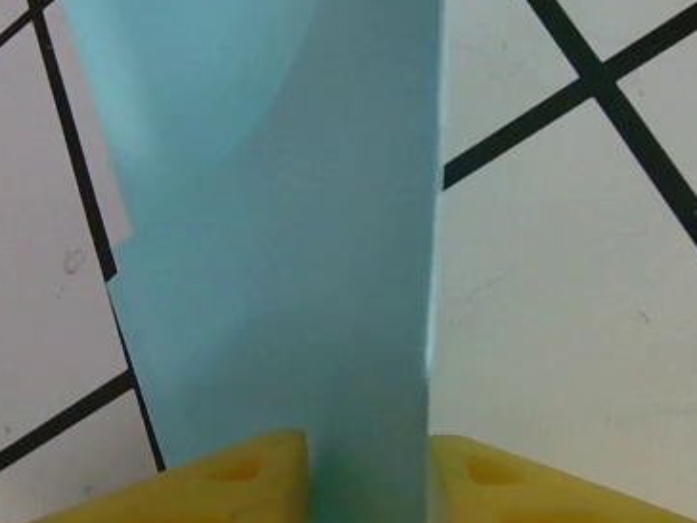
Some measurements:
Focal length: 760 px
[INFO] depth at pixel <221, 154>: 14 centimeters
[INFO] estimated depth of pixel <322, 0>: 13 centimeters
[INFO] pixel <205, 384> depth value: 14 centimeters
